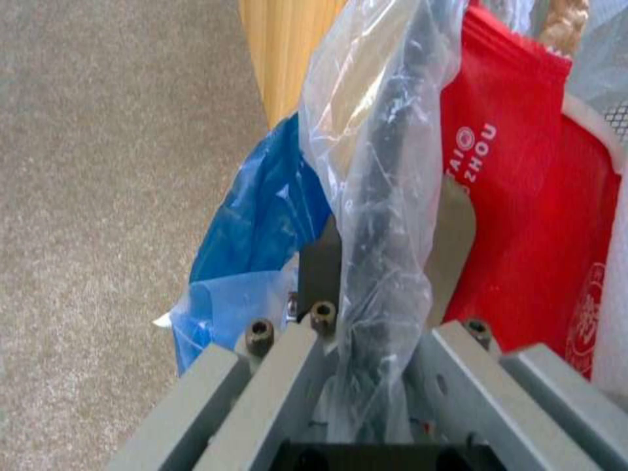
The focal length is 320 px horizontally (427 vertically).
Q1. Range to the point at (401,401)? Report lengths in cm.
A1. About 9.1 cm.

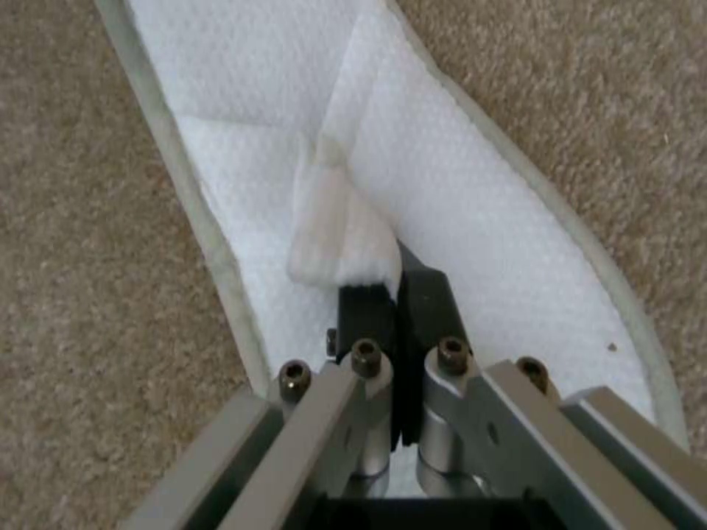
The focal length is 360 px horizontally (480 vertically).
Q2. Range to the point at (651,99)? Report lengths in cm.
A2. About 14.5 cm.

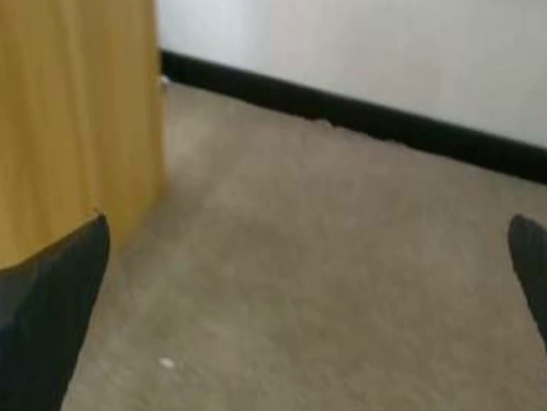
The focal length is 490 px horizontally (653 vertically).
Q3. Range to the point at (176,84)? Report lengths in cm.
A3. About 106.3 cm.

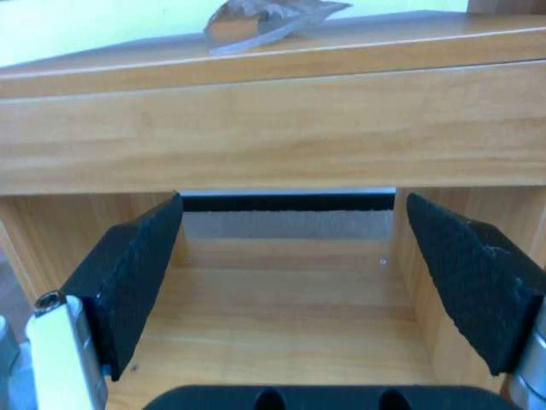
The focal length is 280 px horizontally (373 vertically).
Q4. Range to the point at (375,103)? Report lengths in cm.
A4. About 23.2 cm.

